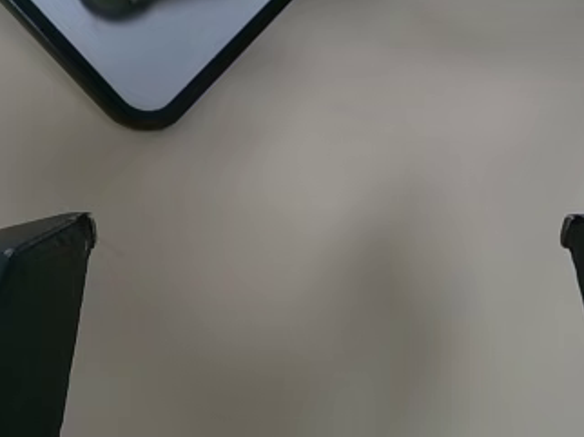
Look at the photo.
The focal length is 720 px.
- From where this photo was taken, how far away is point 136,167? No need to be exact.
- 184 millimeters
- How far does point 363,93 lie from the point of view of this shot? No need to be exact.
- 201 millimeters
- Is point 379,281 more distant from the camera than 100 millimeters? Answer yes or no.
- yes
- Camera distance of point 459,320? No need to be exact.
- 171 millimeters
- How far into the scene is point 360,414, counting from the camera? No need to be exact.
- 159 millimeters
